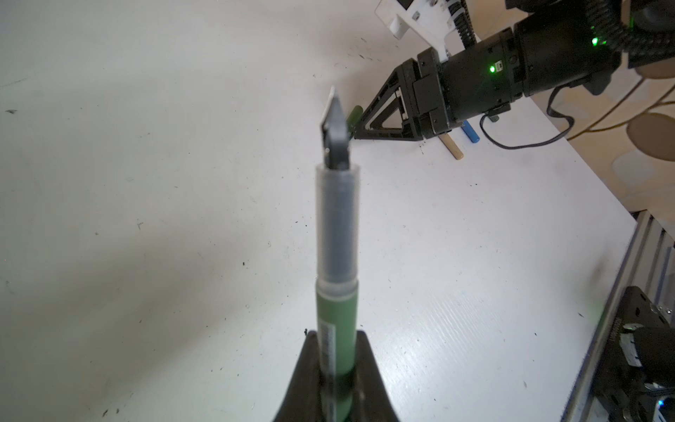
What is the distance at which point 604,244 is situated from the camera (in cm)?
38.2

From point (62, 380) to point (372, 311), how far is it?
0.233m

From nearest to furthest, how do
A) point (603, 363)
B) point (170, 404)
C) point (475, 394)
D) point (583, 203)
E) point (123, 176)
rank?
point (170, 404) → point (123, 176) → point (475, 394) → point (603, 363) → point (583, 203)

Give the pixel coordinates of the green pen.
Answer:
(336,292)

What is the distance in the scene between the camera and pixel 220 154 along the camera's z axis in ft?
0.801

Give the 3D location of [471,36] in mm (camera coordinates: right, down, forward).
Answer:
(125, -152, 219)

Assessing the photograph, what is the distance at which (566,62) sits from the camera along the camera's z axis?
17.2 centimetres

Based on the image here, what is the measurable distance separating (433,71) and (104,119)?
30.4 cm

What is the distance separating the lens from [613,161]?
0.475m

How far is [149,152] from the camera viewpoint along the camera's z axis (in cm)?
22.4

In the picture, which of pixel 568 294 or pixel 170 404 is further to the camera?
pixel 568 294

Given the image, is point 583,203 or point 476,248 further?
point 583,203

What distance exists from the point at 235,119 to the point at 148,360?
0.220 metres

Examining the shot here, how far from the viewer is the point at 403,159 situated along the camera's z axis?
12.44 inches

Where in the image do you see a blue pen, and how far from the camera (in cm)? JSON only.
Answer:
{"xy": [470, 132], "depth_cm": 36.8}

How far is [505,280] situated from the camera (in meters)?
0.297

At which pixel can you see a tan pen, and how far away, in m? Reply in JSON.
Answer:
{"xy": [452, 148], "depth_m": 0.344}

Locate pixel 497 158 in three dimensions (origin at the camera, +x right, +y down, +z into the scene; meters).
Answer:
(0.256, -0.078, 0.376)

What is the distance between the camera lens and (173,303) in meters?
0.190

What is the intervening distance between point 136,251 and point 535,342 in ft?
1.397
